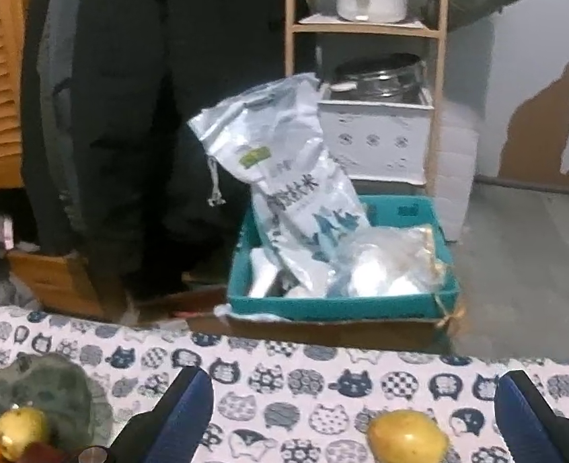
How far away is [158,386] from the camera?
1.437 ft

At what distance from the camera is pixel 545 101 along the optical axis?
1.34 m

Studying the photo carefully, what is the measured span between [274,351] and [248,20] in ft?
1.95

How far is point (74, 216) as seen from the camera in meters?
0.74

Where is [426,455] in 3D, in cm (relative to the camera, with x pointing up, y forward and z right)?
(-20.4, 32.3, 12.5)

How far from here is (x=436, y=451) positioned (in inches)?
12.77

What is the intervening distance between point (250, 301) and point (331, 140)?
1.182 ft

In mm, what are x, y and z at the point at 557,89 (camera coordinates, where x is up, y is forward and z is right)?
(583, 1296, 1028)

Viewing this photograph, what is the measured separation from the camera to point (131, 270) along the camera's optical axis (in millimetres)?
760

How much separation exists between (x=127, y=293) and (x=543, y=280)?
1216 millimetres

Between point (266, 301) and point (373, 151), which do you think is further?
point (373, 151)

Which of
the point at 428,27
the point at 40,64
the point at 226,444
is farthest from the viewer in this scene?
the point at 428,27

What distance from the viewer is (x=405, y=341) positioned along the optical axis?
618 mm

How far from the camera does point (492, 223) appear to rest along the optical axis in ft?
4.41

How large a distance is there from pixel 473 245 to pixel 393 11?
2.733 feet

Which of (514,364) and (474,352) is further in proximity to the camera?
(474,352)

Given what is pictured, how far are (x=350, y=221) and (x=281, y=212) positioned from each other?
142 mm

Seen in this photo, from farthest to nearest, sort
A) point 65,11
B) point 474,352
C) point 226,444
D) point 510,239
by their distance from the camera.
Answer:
point 510,239, point 474,352, point 65,11, point 226,444

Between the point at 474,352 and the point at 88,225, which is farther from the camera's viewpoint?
the point at 474,352

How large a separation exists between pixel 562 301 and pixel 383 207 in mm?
681

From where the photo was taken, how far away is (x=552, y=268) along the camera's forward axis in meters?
1.12

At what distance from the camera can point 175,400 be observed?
0.10 metres

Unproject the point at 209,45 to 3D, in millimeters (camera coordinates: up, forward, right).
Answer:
(307, 634, -132)
